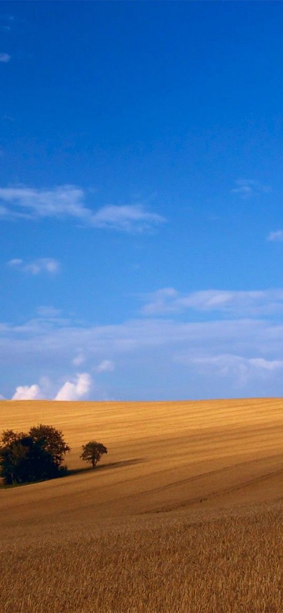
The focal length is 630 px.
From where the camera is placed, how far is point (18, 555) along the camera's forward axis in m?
13.7

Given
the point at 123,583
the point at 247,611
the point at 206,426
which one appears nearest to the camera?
the point at 247,611

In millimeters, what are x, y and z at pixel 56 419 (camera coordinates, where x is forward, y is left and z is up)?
(75812, 10135, -13534)

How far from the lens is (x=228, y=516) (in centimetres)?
1864

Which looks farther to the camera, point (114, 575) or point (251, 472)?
point (251, 472)

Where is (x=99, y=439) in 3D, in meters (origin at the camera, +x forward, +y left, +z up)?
(57.28, 3.80, -12.03)

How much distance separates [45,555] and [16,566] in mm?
1273

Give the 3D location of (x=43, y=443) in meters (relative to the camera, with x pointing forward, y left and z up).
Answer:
(42.00, 6.49, -9.07)

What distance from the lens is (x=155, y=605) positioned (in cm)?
913

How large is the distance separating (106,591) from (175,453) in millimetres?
36078

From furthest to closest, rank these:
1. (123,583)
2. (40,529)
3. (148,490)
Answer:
(148,490) → (40,529) → (123,583)

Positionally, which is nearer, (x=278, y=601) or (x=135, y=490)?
(x=278, y=601)

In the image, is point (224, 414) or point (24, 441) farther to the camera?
point (224, 414)

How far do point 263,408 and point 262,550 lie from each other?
212 feet

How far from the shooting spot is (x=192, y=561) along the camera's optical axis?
12.2 meters

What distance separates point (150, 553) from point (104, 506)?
54.5ft

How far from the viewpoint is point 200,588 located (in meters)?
9.80

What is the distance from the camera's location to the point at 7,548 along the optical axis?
15.0 m

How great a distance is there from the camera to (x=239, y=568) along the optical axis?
11.1 meters

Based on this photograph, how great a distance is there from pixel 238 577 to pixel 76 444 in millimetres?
45961

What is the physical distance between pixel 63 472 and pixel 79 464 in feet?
12.6

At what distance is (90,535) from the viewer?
16234 millimetres

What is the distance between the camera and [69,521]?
25438mm
